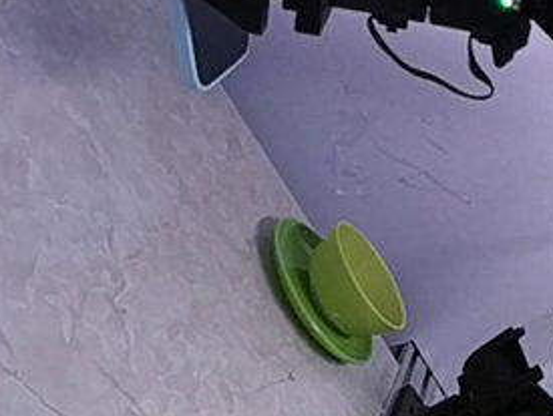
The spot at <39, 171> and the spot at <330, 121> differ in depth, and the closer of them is the spot at <39, 171>.
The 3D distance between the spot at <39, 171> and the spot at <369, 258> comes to 37.1 centimeters.
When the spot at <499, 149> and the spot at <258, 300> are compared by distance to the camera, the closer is the spot at <258, 300>.
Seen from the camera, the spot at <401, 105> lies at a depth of 79.5 centimeters.
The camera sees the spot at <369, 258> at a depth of 68.6 centimeters.
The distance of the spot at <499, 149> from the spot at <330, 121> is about 19.8 centimeters.
